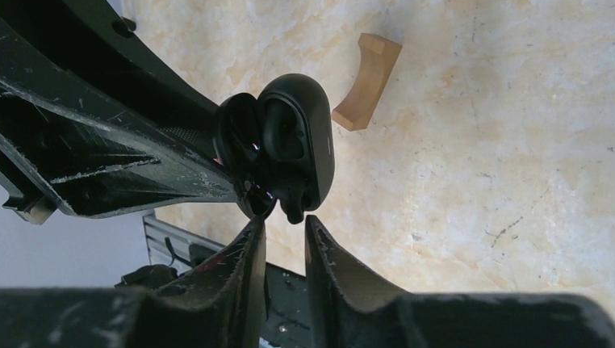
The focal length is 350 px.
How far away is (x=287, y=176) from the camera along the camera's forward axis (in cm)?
14.8

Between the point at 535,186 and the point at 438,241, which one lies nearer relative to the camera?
the point at 535,186

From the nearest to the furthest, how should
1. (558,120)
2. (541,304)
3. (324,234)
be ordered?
(541,304), (324,234), (558,120)

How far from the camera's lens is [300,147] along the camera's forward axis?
138 millimetres

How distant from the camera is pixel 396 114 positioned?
0.292m

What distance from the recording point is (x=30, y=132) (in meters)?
0.131

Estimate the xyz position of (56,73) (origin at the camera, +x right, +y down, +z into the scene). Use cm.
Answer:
(-8.9, -3.6, 12.0)

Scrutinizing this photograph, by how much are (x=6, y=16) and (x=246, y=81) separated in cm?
30.1

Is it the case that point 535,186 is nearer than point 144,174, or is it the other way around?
point 144,174

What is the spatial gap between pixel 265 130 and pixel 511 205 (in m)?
0.199

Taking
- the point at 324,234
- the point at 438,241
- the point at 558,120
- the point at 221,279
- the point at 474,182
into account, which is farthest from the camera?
the point at 438,241

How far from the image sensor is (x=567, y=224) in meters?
0.226

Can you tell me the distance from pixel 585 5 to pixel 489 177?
0.113 m

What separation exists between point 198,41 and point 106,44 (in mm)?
361

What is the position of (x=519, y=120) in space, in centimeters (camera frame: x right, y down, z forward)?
(13.9, -3.5, 23.3)

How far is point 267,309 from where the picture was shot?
0.463 metres

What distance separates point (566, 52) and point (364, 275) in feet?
0.690

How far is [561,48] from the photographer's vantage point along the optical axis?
0.211 m

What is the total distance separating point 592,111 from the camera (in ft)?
0.678

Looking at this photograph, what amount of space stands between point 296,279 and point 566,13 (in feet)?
1.145

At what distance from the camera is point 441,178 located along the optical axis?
0.906ft

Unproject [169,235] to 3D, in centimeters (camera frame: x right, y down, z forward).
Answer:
(-26.6, 11.8, 65.8)

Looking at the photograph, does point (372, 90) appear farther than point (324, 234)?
Yes
